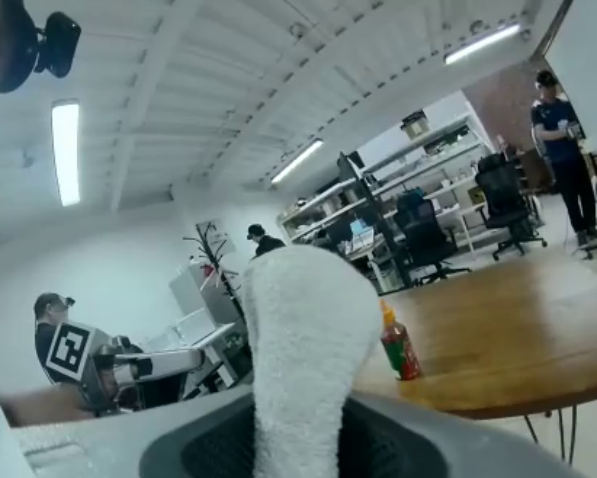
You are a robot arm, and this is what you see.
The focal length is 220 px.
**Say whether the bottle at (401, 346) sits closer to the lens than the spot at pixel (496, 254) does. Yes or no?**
yes

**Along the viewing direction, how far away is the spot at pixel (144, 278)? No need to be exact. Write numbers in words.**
two hundred thirty-five centimetres

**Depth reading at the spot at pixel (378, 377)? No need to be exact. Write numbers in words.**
forty centimetres

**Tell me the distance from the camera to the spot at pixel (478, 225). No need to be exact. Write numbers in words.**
three hundred thirty-nine centimetres

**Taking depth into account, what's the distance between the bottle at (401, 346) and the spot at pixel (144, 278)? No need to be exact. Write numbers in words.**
two hundred ninety centimetres

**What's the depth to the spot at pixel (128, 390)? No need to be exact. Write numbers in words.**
eighteen centimetres

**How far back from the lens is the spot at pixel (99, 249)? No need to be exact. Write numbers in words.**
two hundred ten centimetres

